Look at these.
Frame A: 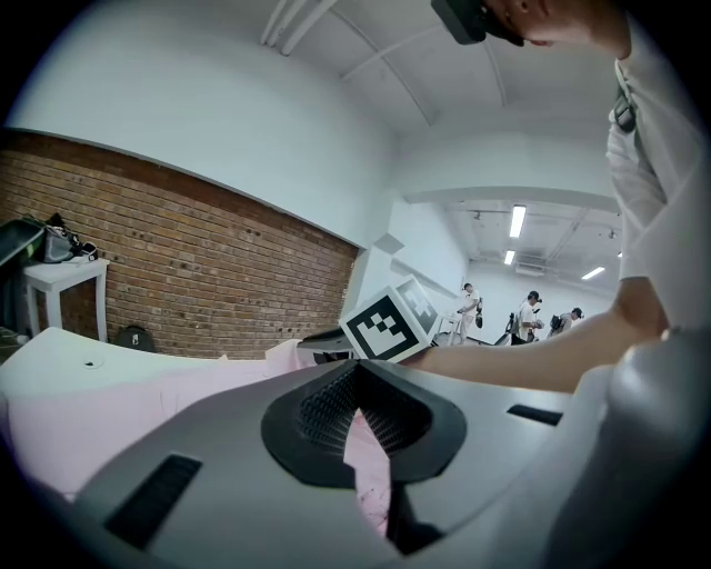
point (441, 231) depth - 3.33 m
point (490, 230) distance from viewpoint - 3.54 m
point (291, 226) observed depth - 1.33 m
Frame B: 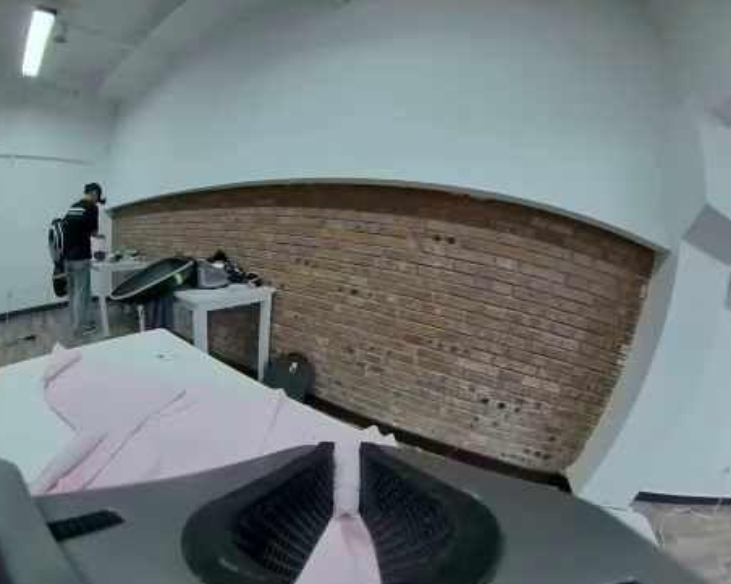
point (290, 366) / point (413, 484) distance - 1.51 m
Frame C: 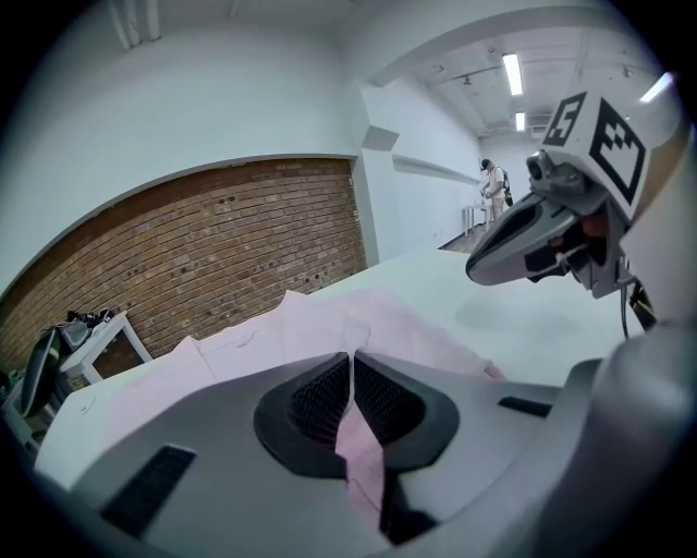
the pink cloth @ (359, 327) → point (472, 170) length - 5.33 m
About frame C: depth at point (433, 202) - 2.44 m
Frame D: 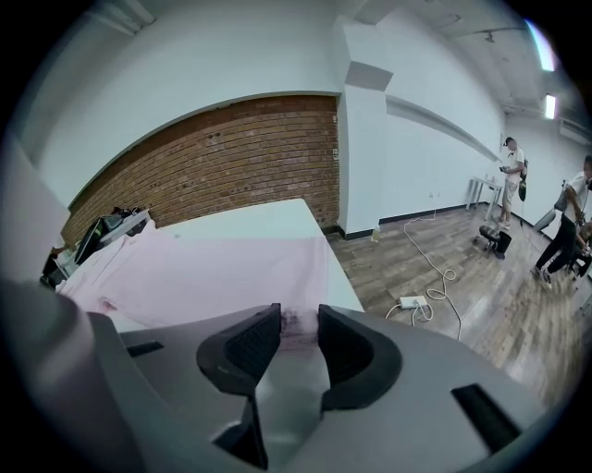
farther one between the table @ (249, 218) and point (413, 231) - point (413, 231)
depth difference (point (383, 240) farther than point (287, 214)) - 1.14 m
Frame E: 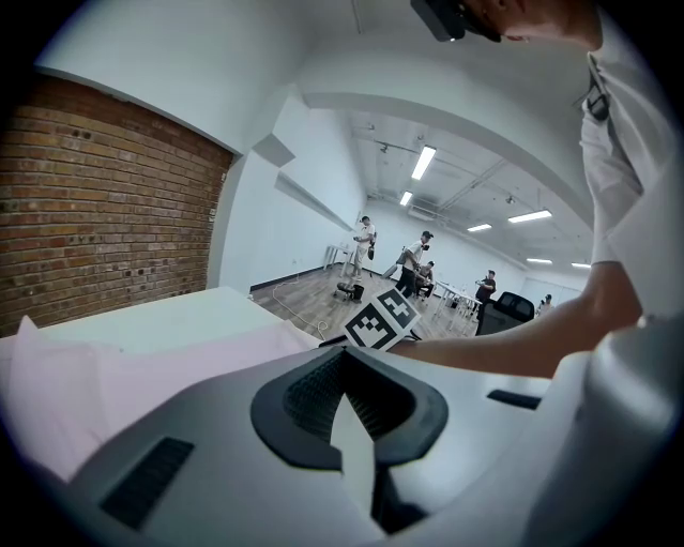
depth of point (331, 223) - 3.85 m
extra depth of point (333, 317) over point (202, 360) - 1.93 m
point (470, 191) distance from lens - 3.10 m
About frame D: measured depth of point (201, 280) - 0.15 m
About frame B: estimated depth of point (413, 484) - 0.06 m
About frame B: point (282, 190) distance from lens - 1.49 m
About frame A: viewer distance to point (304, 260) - 1.48 m
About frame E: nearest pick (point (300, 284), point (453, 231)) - point (300, 284)
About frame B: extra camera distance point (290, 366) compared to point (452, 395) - 0.21 m
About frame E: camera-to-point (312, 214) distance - 2.81 m
